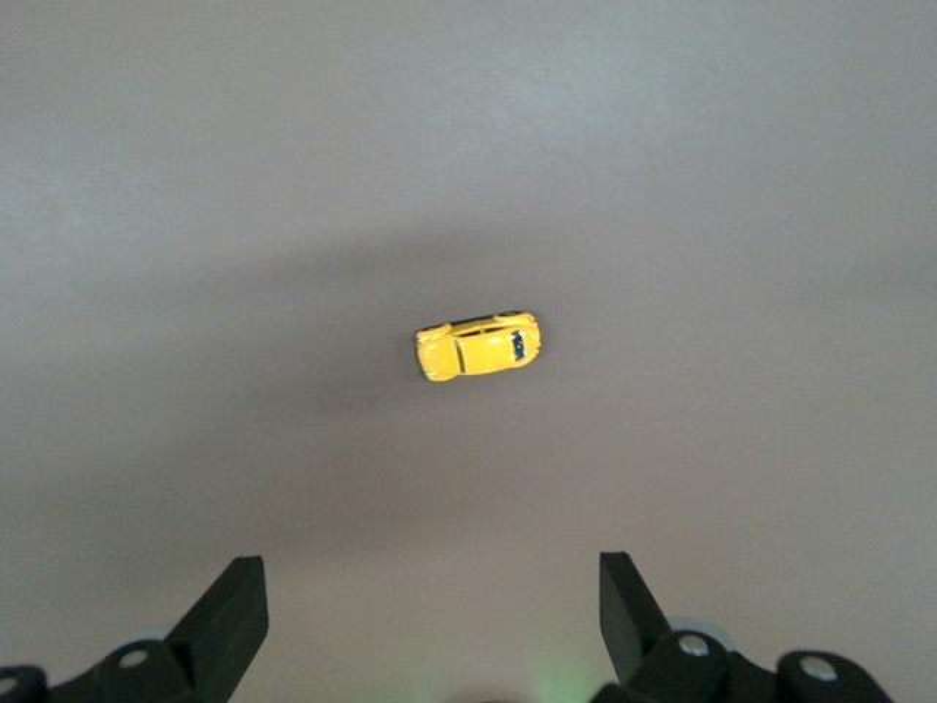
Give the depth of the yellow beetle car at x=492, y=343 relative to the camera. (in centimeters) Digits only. 47.7
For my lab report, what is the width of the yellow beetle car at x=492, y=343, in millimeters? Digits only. 47
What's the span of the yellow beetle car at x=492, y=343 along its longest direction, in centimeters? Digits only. 10.5
